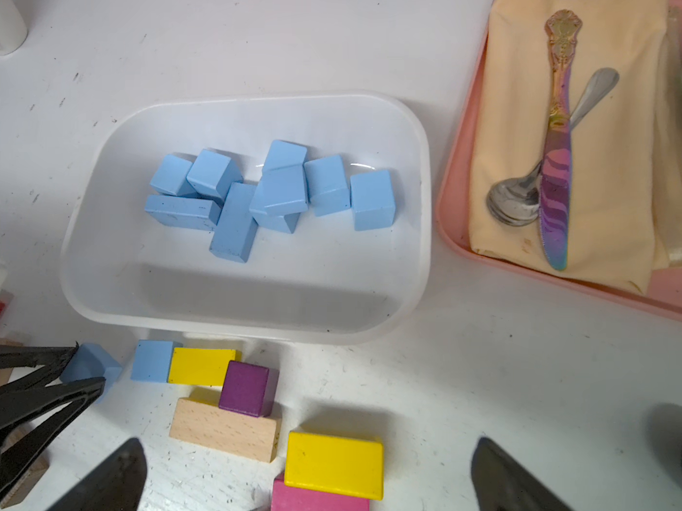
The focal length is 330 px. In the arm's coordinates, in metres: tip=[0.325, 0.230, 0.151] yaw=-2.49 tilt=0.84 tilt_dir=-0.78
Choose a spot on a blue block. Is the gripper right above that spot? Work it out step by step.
Blue block: at (150, 361)
Where the gripper would land: (340, 426)
Offset right in the picture ≈ -0.142 m
Offset up in the picture ≈ 0.040 m
Picture right, in the arm's axes = (cos(yaw), sin(yaw)) = (cos(-2.49), sin(-2.49)) = (-0.795, -0.606)
Picture up, in the arm's axes = (-sin(yaw), cos(yaw)) = (0.606, -0.795)
Move = offset right × picture right + offset up × picture up = -0.142 × (-0.795, -0.606) + 0.040 × (0.606, -0.795) = (0.137, 0.054) m
Goal = tip + move = (0.325, 0.230) + (0.137, 0.054) = (0.462, 0.284) m
Distance to move = √(0.137² + 0.054²) = 0.147 m
Lined up (within 0.02 m)? 0.147 ≥ 0.02, so no
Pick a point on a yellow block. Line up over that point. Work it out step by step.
Yellow block: at (200, 366)
Where the gripper would land: (340, 426)
Offset right in the picture ≈ -0.101 m
Offset up in the picture ≈ 0.037 m
Picture right, in the arm's axes = (cos(yaw), sin(yaw)) = (cos(-2.49), sin(-2.49)) = (-0.795, -0.606)
Picture up, in the arm's axes = (-sin(yaw), cos(yaw)) = (0.606, -0.795)
Move = offset right × picture right + offset up × picture up = -0.101 × (-0.795, -0.606) + 0.037 × (0.606, -0.795) = (0.103, 0.032) m
Goal = tip + move = (0.325, 0.230) + (0.103, 0.032) = (0.428, 0.262) m
Distance to move = √(0.103² + 0.032²) = 0.108 m
Lined up before moving (within 0.02 m)? 0.108 ≥ 0.02, so no
